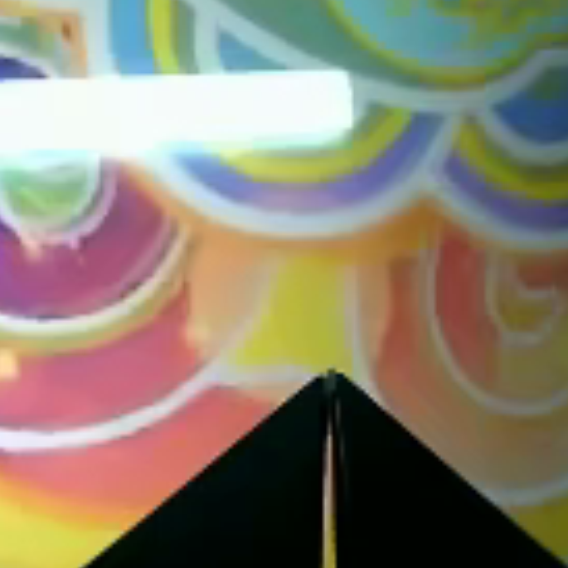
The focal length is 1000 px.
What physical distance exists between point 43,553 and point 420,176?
0.742ft

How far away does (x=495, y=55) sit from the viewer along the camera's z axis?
47.0cm

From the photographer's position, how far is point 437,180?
455 mm

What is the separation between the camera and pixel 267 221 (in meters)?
0.418

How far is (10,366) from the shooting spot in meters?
0.371

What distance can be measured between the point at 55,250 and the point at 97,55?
78 mm

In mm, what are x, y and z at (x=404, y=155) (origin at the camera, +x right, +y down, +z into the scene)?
(54, -58, 449)

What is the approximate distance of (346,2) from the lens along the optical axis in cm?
43.8

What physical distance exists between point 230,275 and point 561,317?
6.91 inches

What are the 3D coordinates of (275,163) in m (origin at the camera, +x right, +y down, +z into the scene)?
(-0.003, -0.051, 0.421)

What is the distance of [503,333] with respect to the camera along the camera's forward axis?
469 mm

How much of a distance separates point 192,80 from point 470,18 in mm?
144

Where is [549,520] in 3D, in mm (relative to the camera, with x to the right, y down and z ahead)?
(127, 114, 476)

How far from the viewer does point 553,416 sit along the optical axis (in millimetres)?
480

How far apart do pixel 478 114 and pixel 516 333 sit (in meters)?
0.106

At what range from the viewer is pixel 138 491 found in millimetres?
390

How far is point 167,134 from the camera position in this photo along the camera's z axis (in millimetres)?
400

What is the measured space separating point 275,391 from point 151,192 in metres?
0.097
